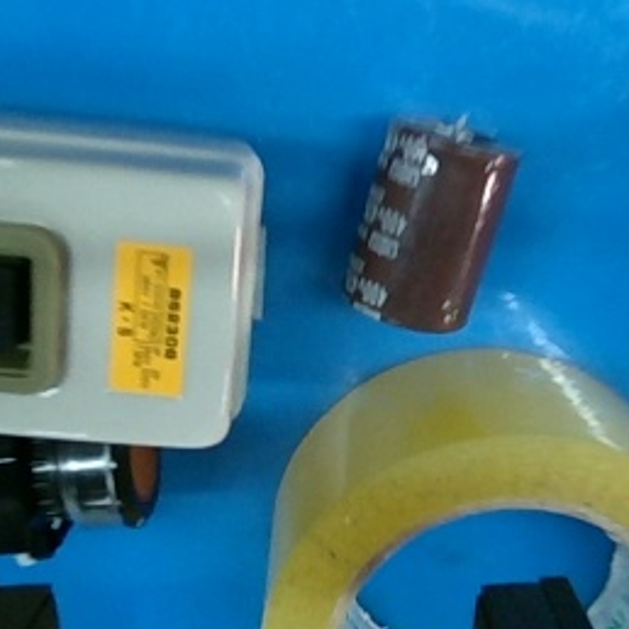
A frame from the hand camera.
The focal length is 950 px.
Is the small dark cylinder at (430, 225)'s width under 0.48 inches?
Nope.

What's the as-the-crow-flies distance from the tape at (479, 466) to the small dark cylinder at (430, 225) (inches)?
Approximately 2.0 inches.

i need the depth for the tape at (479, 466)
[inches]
Approximately 7.7 inches.

